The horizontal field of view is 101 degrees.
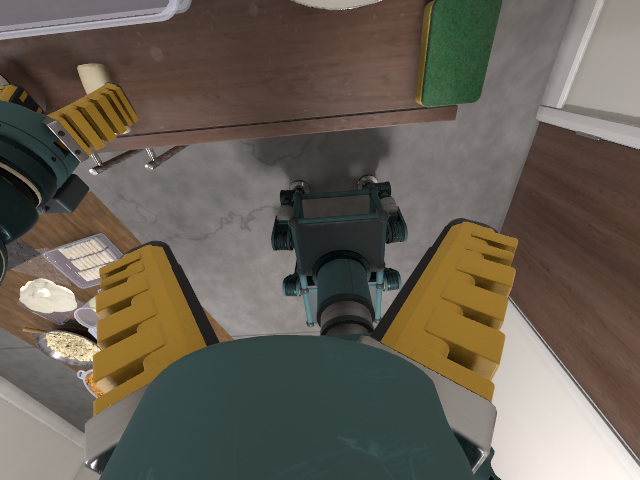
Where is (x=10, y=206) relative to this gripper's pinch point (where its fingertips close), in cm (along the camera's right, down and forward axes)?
(-22.1, -3.3, 7.5)

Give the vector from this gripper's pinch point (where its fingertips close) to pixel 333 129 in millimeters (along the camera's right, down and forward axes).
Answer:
(23, -153, 229)

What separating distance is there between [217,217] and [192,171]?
247 millimetres

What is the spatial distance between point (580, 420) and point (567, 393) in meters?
0.087

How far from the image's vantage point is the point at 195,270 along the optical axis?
60.53 inches

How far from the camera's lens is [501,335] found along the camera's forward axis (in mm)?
60

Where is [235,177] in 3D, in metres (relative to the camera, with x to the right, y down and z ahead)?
(-0.389, -0.288, 1.217)

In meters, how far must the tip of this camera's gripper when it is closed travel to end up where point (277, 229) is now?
0.834

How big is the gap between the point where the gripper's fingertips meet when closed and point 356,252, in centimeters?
73.0

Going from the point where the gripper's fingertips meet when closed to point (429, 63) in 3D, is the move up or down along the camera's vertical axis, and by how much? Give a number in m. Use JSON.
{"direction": "up", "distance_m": 0.194}

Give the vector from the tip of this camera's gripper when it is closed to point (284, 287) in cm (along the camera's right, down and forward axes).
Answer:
(-13.2, 17.6, 90.8)

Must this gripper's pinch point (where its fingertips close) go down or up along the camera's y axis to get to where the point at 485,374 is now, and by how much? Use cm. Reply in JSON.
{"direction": "down", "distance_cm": 2.2}

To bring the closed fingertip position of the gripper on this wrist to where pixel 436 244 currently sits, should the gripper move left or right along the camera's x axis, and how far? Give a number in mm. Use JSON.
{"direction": "right", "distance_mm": 47}

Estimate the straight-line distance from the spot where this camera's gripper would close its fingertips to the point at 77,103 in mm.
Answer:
276

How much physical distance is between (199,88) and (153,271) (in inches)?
12.24

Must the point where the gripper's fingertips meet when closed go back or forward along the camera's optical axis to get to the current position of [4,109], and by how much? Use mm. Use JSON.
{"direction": "forward", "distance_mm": 87}

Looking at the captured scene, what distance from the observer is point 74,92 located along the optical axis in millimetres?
321

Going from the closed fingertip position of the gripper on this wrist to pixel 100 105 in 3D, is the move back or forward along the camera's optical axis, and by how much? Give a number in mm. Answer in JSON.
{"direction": "forward", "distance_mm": 126}

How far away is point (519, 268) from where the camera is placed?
1.253 m

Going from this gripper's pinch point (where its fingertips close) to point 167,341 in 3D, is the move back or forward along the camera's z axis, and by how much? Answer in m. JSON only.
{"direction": "back", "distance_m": 0.051}
